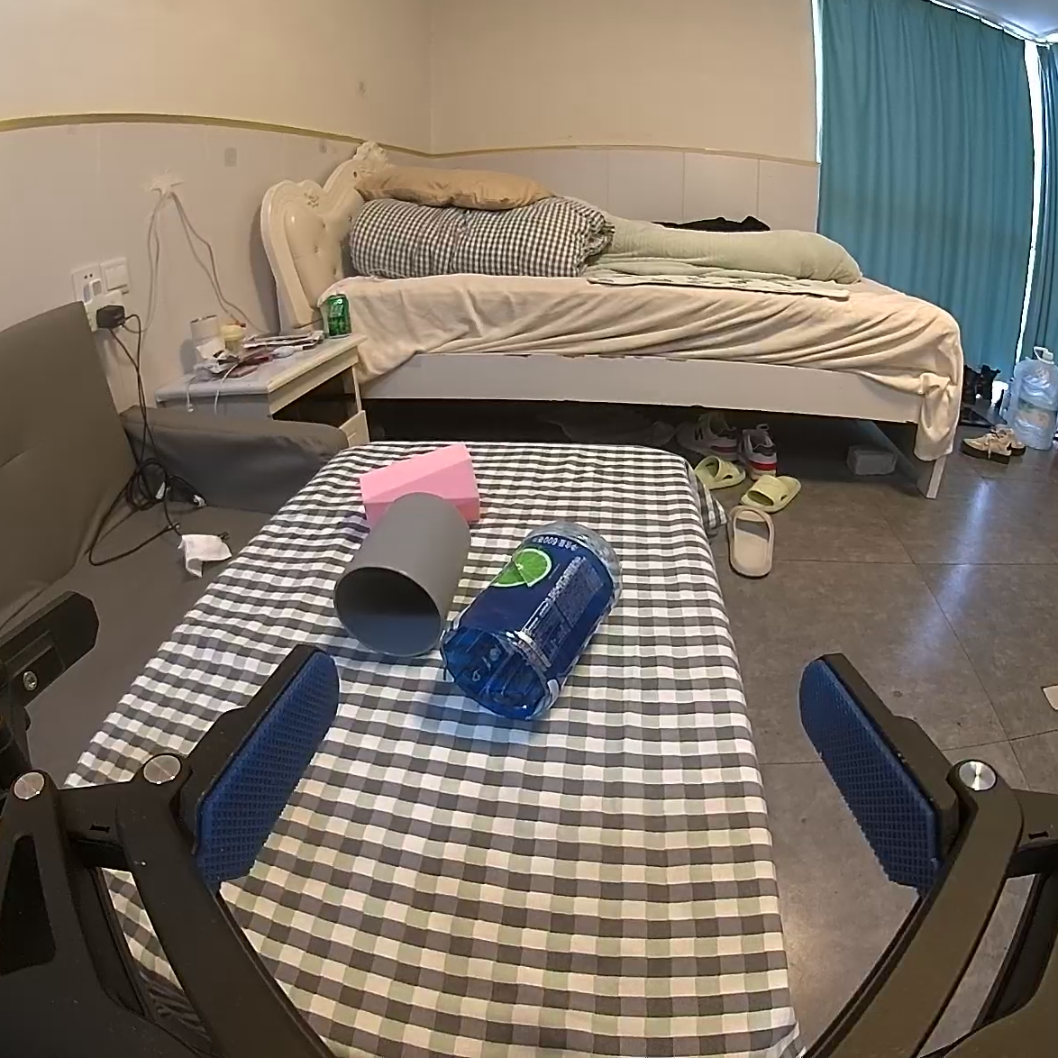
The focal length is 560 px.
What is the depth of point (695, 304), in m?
1.40
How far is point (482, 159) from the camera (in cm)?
256.2
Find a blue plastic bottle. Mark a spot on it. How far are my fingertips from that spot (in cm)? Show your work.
Where the fingertips would meet: pixel (576, 645), depth ≈ 12.9 cm
Blue plastic bottle: pixel (533, 631), depth ≈ 26.8 cm
Ahead = object depth - fingertip depth = 26.8 - 12.9 = 13.9 cm
Right of the fingertips ≈ -2.0 cm
Down from the fingertips ≈ 3.2 cm
Straight-line distance = √(ahead² + right² + down²) = √(13.9² + (-2.0)² + 3.2²) = 14.4 cm
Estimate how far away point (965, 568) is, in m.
1.21
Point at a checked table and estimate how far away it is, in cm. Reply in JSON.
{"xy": [483, 834], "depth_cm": 22.1}
